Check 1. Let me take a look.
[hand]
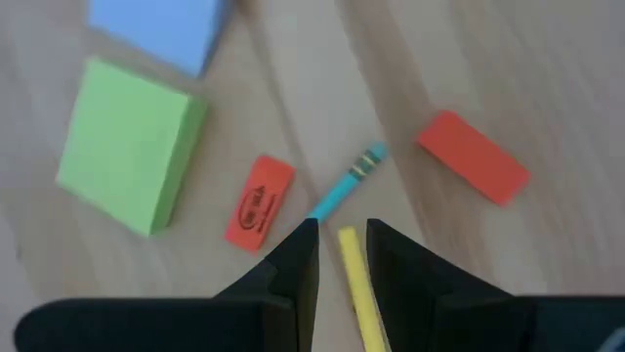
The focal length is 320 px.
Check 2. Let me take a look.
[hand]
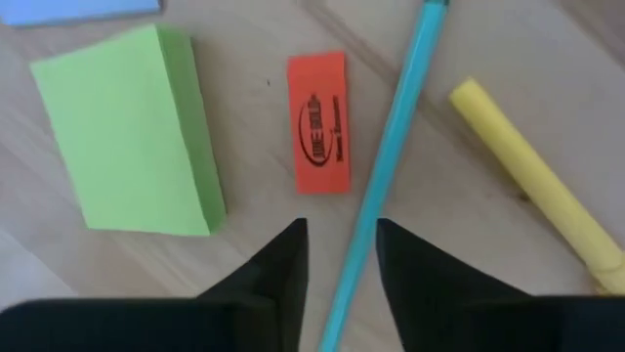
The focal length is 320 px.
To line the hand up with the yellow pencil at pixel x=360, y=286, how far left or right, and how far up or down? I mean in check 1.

Right by 0.5 inches, then down by 1.9 inches

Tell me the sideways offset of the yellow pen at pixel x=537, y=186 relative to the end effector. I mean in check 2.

Right by 2.4 inches

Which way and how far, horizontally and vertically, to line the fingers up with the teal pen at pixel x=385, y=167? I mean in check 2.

Right by 0.6 inches, then up by 0.8 inches

